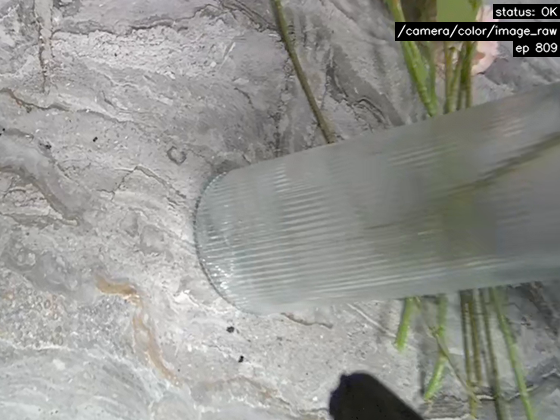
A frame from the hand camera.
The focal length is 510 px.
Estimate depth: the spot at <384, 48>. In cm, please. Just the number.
51.9

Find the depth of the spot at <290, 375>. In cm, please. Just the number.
36.5

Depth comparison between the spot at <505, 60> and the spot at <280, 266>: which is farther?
spot at <505, 60>

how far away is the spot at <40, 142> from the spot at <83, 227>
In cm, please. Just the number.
5.3

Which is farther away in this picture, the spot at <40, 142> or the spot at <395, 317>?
spot at <395, 317>

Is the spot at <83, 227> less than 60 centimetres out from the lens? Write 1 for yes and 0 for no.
1

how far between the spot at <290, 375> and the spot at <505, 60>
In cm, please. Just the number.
46.1

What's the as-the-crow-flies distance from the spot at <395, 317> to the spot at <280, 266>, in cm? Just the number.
17.3

